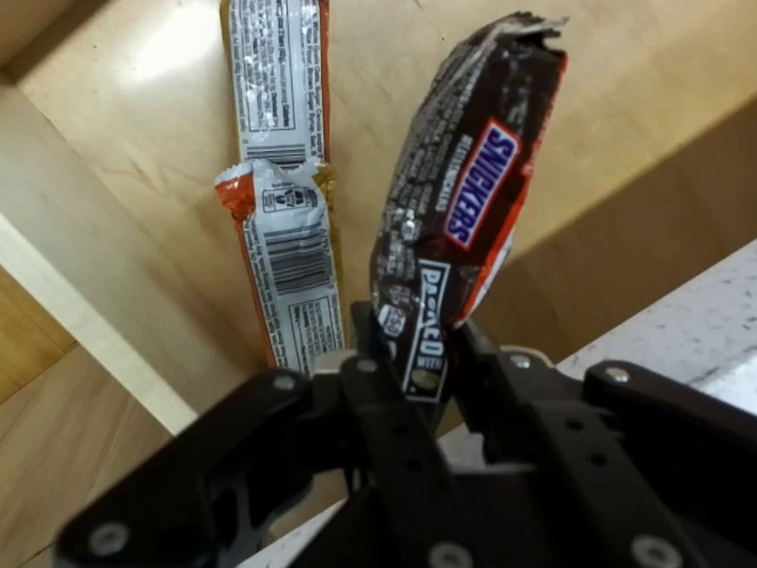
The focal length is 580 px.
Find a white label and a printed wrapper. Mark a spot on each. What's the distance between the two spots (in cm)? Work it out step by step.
White label: pixel (274, 26), depth ≈ 22.7 cm
Printed wrapper: pixel (475, 136), depth ≈ 12.6 cm
Gap in the image plane ≈ 8.4 cm
Depth gap = 22.7 - 12.6 = 10.1 cm
Straight-line distance = sqrt(gap in the image plane^2 + depth gap^2) = sqrt(8.4^2 + 10.1^2) = 13.1 cm
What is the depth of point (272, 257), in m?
0.232
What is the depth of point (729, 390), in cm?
14.0
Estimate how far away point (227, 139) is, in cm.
26.4
